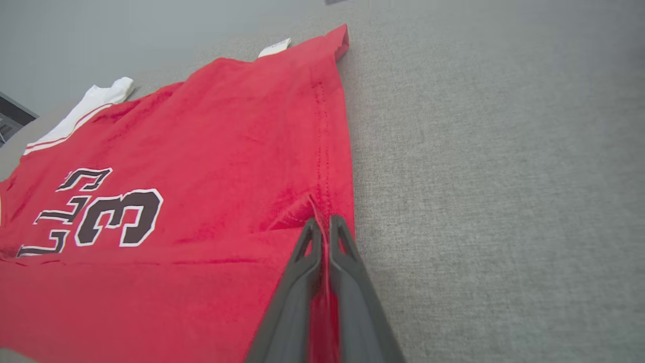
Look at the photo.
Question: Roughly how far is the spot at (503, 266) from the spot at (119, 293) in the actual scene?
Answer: It's about 20.2 centimetres.

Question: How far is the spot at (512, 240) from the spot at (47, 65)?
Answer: ~103.9 centimetres

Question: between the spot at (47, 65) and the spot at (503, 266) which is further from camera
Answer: The more distant is the spot at (47, 65).

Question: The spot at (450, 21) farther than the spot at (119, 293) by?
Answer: About 4.1 centimetres.

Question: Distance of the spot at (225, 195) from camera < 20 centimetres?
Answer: Yes

